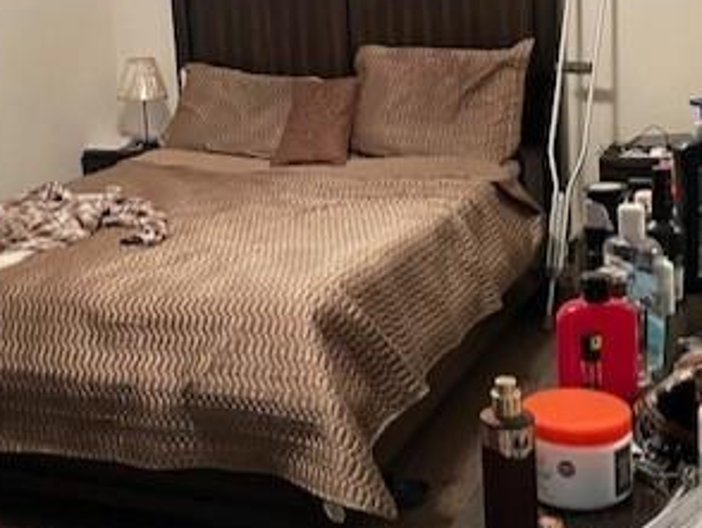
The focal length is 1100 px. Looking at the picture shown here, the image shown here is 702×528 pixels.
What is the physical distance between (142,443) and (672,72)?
2.28 metres

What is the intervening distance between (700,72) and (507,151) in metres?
0.70

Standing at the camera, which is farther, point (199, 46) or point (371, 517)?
point (199, 46)

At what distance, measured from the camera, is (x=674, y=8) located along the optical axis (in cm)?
364

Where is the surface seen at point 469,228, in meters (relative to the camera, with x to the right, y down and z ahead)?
(0.32, -0.10, 3.03)

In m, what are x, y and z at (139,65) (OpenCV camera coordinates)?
(-0.81, -0.76, 4.15)

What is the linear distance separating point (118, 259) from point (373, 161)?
3.94 ft

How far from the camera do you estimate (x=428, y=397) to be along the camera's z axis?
2692 millimetres

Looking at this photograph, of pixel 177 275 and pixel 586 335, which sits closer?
pixel 586 335

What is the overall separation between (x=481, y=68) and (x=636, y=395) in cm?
234

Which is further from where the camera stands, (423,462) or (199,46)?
(199,46)

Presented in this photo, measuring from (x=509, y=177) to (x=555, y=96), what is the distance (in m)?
0.48

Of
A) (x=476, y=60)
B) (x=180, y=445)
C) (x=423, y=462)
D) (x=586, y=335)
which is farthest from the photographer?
(x=476, y=60)

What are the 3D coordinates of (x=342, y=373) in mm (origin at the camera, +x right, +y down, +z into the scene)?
(-19, 219, 2251)

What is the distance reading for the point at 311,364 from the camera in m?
2.17

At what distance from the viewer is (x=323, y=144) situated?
3631 mm

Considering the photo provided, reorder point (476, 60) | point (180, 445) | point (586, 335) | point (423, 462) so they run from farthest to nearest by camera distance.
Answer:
1. point (476, 60)
2. point (423, 462)
3. point (180, 445)
4. point (586, 335)

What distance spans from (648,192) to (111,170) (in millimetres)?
2227

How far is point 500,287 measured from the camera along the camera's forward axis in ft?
10.3

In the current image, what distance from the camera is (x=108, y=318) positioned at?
2.34m

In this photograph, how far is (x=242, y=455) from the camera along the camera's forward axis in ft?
7.28

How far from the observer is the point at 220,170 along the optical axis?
359 centimetres

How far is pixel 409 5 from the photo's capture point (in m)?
3.86
